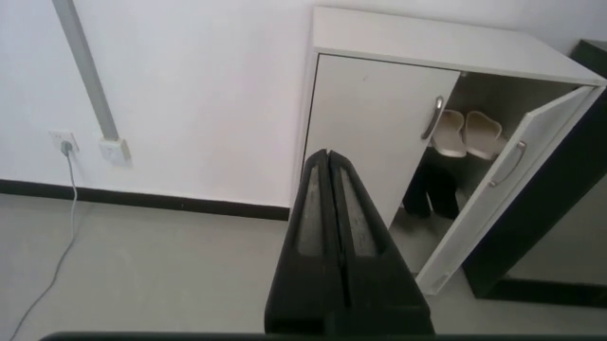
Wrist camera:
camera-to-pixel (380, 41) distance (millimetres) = 543
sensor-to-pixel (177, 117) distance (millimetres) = 900
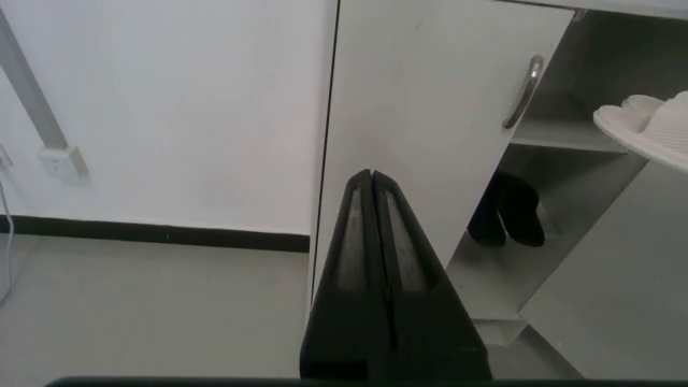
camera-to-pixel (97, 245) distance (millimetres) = 948
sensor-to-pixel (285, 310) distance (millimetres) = 883
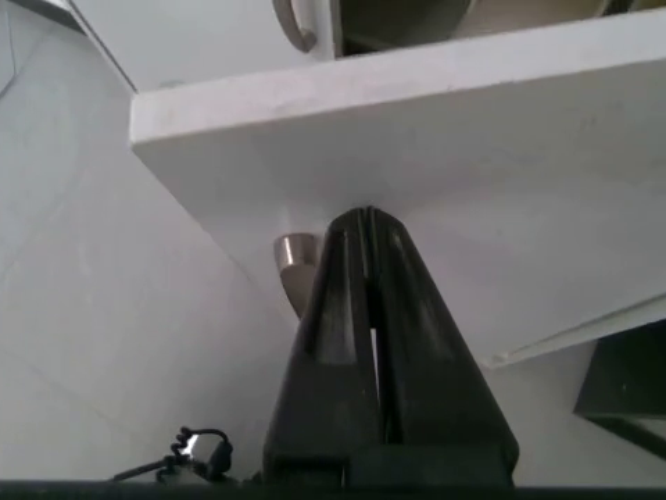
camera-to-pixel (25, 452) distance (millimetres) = 890
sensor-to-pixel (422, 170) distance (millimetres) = 140
